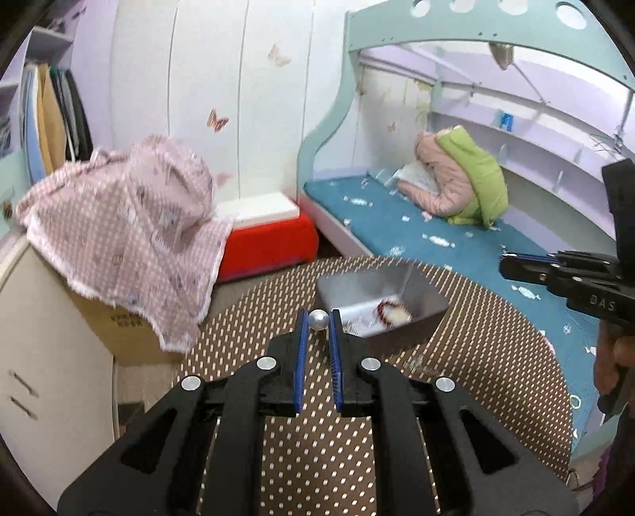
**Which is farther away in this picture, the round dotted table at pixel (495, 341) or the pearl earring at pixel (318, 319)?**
I'd go with the round dotted table.

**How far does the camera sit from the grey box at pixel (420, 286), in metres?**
Around 0.307 metres.

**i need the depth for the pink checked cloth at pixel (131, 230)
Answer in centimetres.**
I'd say 53.1 centimetres.

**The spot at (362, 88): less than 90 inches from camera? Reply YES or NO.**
YES

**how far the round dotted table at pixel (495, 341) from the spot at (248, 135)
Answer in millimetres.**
Approximately 1421 millimetres.

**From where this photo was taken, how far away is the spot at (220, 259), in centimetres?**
Roughly 110.3 centimetres.

